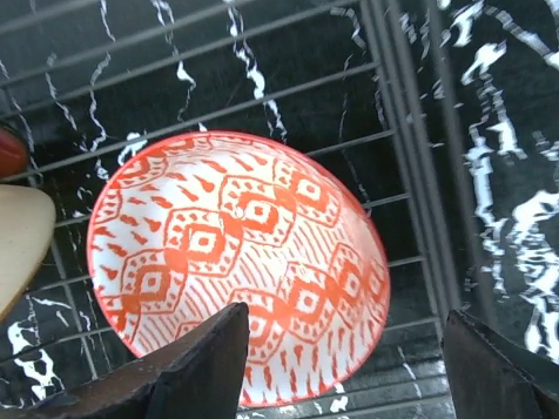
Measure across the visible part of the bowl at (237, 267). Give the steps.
Real span ~ 11.6 cm
Edge pixels: (97, 198), (383, 330)
Apparent span = sqrt((383 - 97)**2 + (330 - 198)**2) = 315 px
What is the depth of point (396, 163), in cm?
23.4
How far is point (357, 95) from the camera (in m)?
0.231
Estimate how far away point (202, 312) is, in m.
0.209
